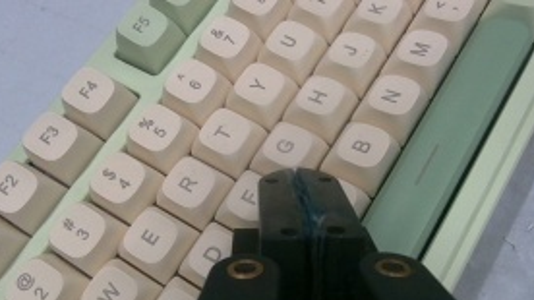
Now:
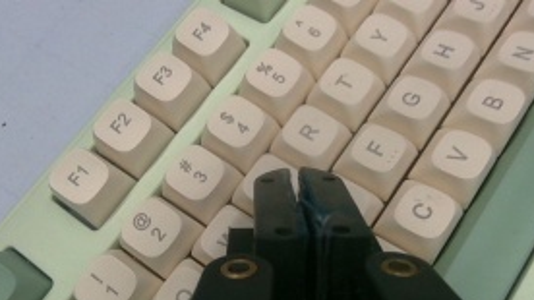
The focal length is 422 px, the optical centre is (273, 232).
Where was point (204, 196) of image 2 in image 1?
[86, 253]
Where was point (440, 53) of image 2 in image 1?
[314, 99]
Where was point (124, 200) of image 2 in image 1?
[17, 258]
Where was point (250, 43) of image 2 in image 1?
[140, 96]
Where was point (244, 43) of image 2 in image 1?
[135, 96]
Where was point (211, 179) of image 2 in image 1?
[94, 235]
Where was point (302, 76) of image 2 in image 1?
[183, 128]
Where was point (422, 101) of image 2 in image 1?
[295, 148]
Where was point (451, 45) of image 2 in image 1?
[324, 91]
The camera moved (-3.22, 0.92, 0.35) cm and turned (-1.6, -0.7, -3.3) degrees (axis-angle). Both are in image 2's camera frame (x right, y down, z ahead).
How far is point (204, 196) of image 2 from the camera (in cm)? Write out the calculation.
Match in image 1: (86, 253)
Lens distortion: small
Without the rotation = (86, 253) rotated by (1.6, 0.7, 3.3) degrees = (92, 231)
Parallax in x = 92 - 204 = -112 px
Pixels from centre = 92 - 273 = -181 px
Depth = (focal length * move right - pixels from centre * move ahead) / parallax = (422 * (-3.22) - (-181) * 0.35) / (-112) = (-1358.84 - (-63.35)) / (-112) = -1295.49 / (-112) = 11.6 cm
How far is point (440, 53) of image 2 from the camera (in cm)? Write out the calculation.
Match in image 1: (314, 99)
Lens distortion: small
Without the rotation = (314, 99) rotated by (1.6, 0.7, 3.3) degrees = (328, 89)
Parallax in x = 328 - 440 = -112 px
Pixels from centre = 328 - 273 = 55 px
Depth = (focal length * move right - pixels from centre * move ahead) / parallax = (422 * (-3.22) - 55 * 0.35) / (-112) = (-1358.84 - 19.25) / (-112) = -1378.09 / (-112) = 12.3 cm
